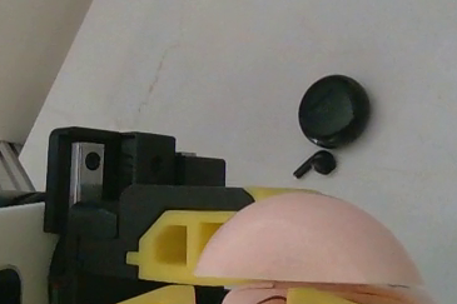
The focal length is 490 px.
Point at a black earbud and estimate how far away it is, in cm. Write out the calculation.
Position in the image: (316, 164)
Endpoints: (301, 165), (335, 160)
Size in the image = √((335 − 301)² + (165 − 160)²) = 34 px
True size ≈ 2.4 cm
Depth = focal length × true size ÷ size in the image = 490 × 2.4 ÷ 34 = 34.6 cm
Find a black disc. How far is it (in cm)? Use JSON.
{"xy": [332, 108], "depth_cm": 31.8}
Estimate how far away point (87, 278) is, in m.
0.15
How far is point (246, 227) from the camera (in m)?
0.10
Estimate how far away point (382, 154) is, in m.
0.31
